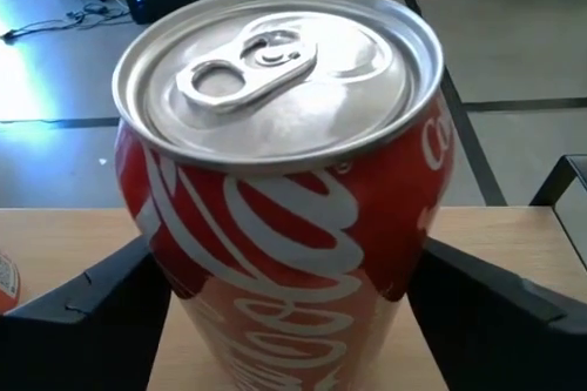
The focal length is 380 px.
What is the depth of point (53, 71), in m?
2.405
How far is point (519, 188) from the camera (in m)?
1.479
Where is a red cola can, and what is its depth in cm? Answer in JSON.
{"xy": [284, 140], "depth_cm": 6.0}
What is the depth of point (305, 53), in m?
0.069
